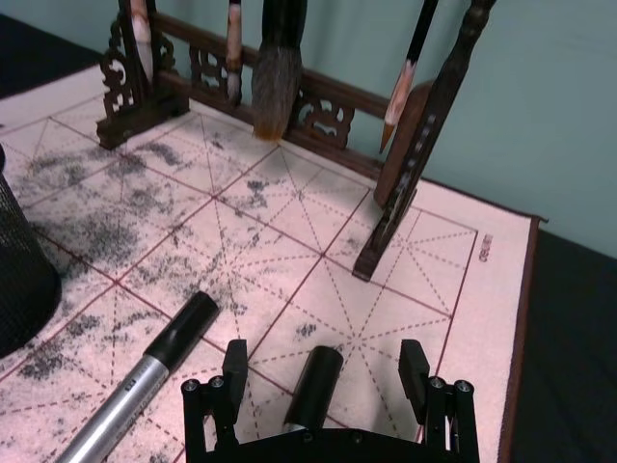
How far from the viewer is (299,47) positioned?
232 millimetres

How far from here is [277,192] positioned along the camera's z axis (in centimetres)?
32.3

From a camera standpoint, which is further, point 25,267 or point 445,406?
point 25,267

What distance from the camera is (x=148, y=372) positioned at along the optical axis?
190mm

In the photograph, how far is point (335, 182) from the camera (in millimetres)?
345

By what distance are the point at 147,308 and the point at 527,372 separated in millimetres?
237

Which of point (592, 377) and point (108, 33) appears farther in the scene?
point (108, 33)

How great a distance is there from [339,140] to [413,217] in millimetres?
101

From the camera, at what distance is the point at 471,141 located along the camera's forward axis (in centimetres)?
33.7

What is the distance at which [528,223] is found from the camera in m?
0.33

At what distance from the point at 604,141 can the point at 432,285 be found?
0.18 meters

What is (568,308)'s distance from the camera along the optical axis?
27.0cm

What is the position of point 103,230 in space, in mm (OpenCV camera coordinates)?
(-144, -1, 268)

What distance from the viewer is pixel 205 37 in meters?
0.28

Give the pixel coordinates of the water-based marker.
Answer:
(313, 387)

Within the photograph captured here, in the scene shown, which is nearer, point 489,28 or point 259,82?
point 259,82

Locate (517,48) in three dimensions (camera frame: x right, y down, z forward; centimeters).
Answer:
(15.9, -13.8, 28.3)

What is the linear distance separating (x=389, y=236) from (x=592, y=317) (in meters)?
0.15
